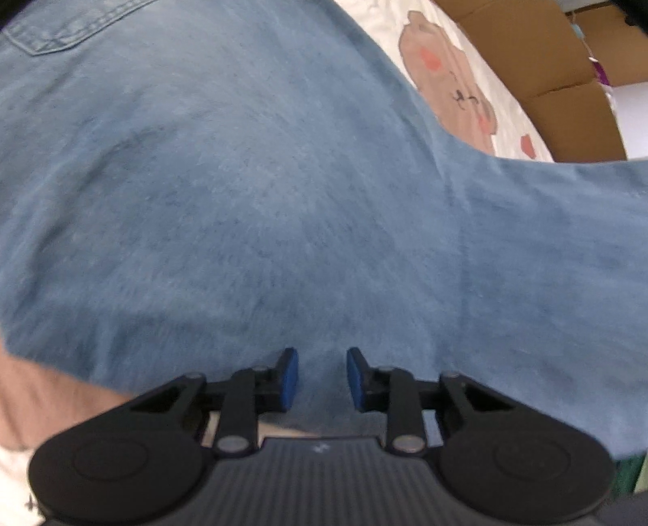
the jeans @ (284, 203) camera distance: 16 cm
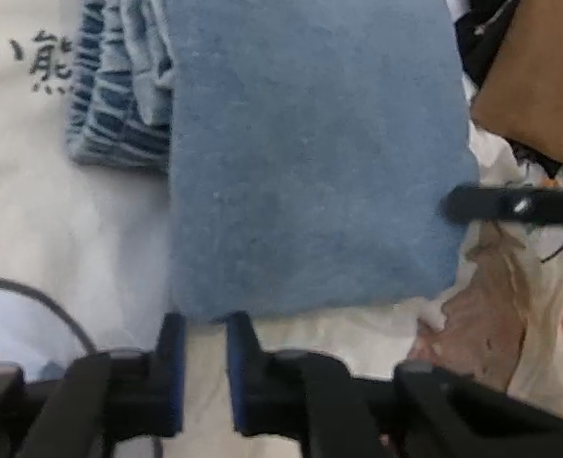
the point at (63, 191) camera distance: 19 cm
